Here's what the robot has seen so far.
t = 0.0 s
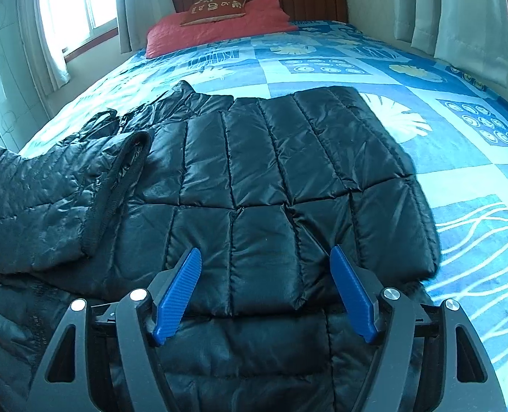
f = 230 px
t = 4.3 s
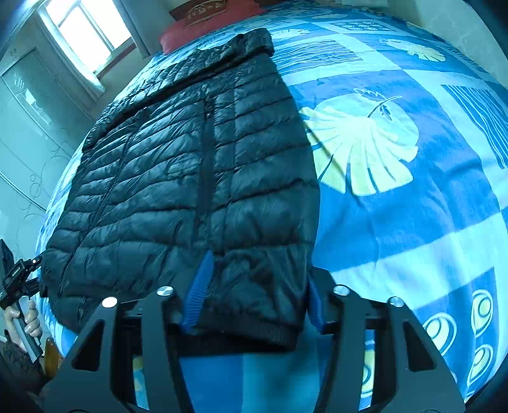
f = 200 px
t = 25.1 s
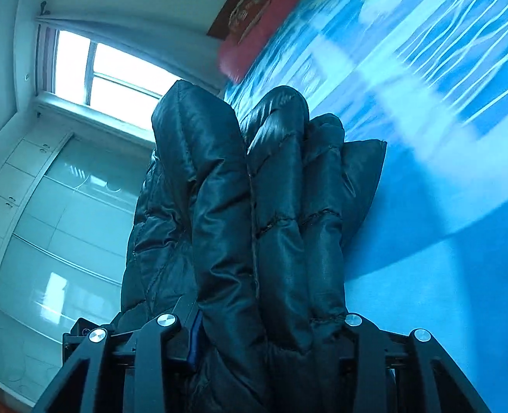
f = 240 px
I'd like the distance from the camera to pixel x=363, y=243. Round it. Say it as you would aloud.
Fourteen centimetres
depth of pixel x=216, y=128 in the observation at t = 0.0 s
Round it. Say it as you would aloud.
Twenty centimetres
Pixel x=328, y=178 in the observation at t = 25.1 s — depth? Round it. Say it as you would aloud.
Eleven centimetres
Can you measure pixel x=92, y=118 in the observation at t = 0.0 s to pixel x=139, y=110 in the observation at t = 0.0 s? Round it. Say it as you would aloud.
Nine centimetres
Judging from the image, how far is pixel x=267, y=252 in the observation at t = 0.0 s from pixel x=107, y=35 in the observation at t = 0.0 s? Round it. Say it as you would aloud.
Two hundred five centimetres
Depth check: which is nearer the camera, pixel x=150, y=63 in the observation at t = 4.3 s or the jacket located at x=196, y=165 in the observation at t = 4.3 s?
The jacket located at x=196, y=165 in the observation at t = 4.3 s
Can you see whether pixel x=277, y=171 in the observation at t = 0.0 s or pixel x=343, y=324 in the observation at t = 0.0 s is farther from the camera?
Pixel x=277, y=171 in the observation at t = 0.0 s
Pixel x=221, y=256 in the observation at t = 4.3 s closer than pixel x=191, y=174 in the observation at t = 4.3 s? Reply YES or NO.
YES
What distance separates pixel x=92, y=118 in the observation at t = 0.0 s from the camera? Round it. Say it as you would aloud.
Twenty-eight centimetres
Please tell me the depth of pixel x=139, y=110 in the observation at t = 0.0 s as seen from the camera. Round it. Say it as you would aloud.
Thirty centimetres
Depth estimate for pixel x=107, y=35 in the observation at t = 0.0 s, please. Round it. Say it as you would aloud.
One hundred eleven centimetres
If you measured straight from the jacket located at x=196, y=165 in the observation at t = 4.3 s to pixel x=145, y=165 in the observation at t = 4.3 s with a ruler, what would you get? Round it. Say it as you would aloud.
Eight centimetres
